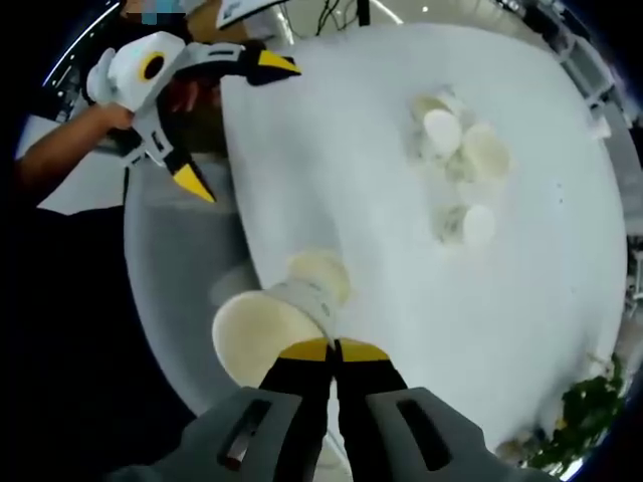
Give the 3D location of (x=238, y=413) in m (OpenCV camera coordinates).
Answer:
(-0.026, 0.050, 0.043)

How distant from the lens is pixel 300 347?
94 millimetres

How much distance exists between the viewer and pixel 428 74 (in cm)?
18.1

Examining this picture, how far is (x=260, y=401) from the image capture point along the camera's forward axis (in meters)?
0.053

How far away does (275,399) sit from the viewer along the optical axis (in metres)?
0.054

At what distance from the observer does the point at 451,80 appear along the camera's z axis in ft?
0.575

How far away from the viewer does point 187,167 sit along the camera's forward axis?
0.173 meters

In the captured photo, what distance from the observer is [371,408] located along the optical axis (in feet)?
0.170

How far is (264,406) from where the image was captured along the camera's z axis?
52 mm

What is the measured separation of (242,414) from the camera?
0.044 m

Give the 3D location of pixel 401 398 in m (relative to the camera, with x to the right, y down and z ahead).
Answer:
(0.025, 0.053, 0.055)
